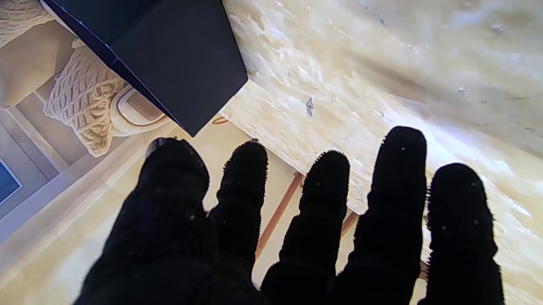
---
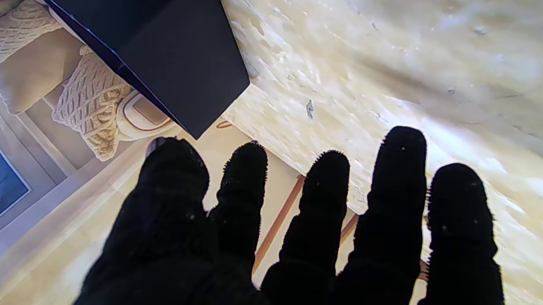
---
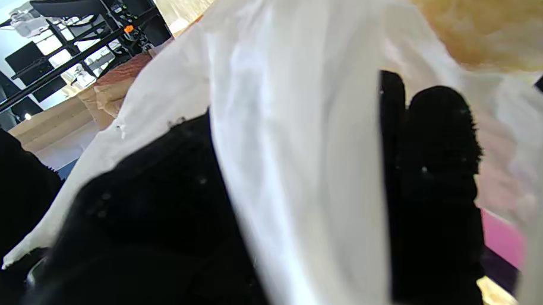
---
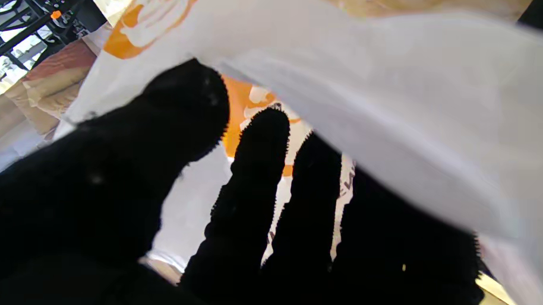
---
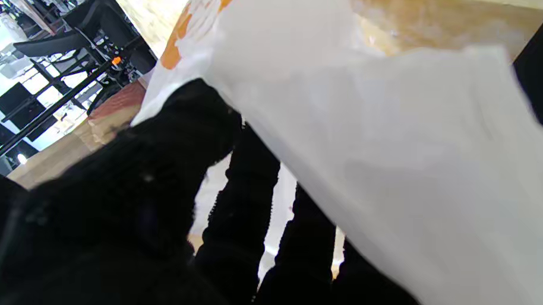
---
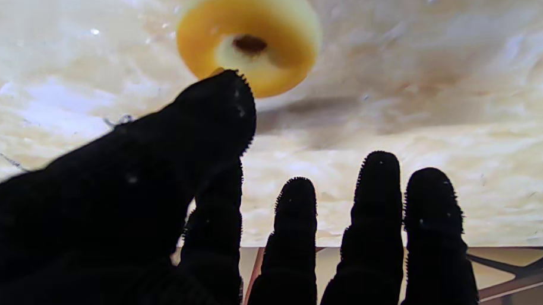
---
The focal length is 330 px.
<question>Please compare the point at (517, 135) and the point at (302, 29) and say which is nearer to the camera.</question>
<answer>That would be the point at (302, 29).</answer>
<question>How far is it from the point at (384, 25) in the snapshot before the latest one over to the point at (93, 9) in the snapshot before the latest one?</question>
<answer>Roughly 224.6 centimeters.</answer>
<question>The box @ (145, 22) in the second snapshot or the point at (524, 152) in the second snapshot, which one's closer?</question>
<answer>The point at (524, 152) in the second snapshot is in front.</answer>
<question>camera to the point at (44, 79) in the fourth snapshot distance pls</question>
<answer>Its depth is about 88.1 centimeters.</answer>
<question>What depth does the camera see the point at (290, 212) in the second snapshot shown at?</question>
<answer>The camera is 50.4 centimeters from the point at (290, 212) in the second snapshot shown.</answer>
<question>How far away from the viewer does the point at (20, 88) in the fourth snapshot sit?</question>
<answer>It's roughly 86.8 centimeters from the lens.</answer>
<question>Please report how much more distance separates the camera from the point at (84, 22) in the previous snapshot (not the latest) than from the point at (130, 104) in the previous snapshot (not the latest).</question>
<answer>Depth difference is 97.0 centimeters.</answer>
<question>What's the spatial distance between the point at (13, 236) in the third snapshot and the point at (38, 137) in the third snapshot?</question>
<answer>Best guess: 89.5 centimeters.</answer>
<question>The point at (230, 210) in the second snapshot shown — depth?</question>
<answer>I'd say 12.8 centimeters.</answer>
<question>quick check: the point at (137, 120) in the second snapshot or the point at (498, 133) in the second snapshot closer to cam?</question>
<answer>The point at (498, 133) in the second snapshot is nearer the lens.</answer>
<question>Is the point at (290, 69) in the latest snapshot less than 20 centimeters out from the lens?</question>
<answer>Yes.</answer>
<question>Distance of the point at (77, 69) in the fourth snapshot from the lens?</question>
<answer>Roughly 89.1 centimeters.</answer>
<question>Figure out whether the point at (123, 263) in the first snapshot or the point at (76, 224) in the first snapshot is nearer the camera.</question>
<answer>The point at (123, 263) in the first snapshot is closer.</answer>
